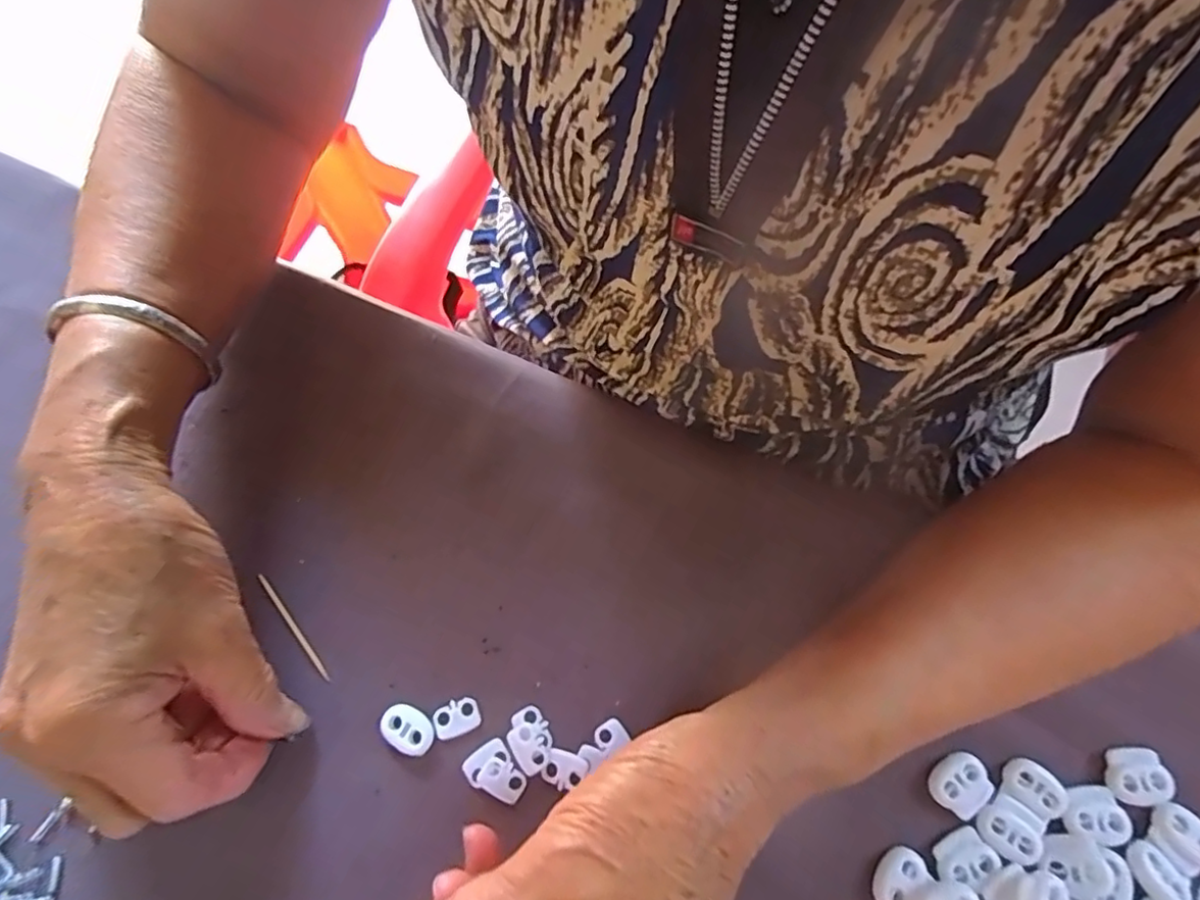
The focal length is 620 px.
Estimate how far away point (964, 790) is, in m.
0.234
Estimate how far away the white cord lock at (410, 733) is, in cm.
25.2
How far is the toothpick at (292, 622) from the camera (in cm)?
27.1
